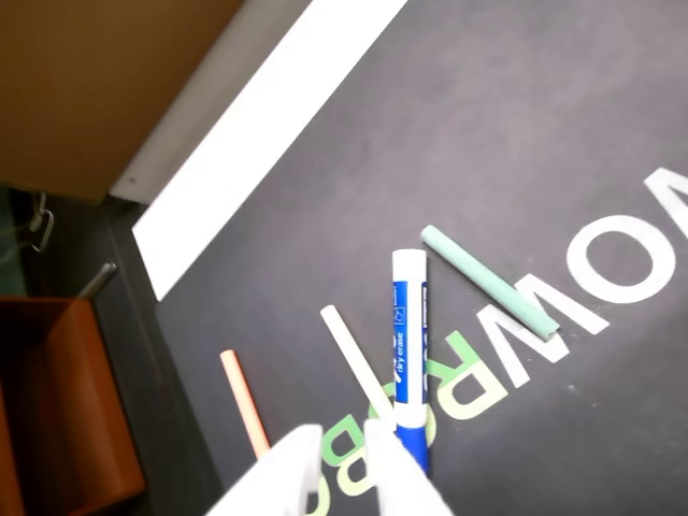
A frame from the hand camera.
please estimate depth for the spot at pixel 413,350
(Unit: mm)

195 millimetres.

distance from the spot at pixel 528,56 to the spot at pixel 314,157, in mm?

141 millimetres.

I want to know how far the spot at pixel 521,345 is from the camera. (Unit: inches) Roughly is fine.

7 inches.

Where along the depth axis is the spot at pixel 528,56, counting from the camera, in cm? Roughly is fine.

20 centimetres.

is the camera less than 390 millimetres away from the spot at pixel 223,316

Yes.

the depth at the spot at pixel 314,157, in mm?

267 millimetres.

